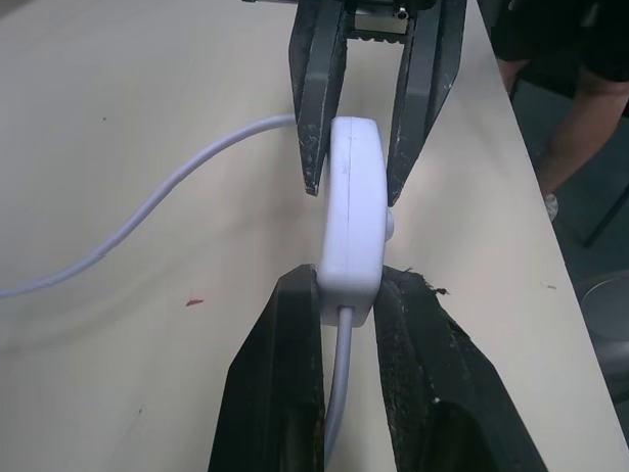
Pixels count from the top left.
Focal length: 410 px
How far away does the spot at pixel column 342, row 330 sit from the point where this was shot? I need it in meters.
0.089
Farther one, the spot at pixel column 373, row 215 or the spot at pixel column 433, row 359?
spot at pixel column 373, row 215
Estimate the true distance between the spot at pixel column 433, row 359 and the spot at pixel column 308, row 33. I need it in meters.
0.102
Between the spot at pixel column 373, row 215 and the spot at pixel column 586, row 154, what's the distance? I need it in meters.
1.074
Range to the spot at pixel column 586, row 154? I need it in meters.
0.942
quick check: the spot at pixel column 592, row 414 or the spot at pixel column 377, row 299 closer to cam?
spot at pixel column 377, row 299
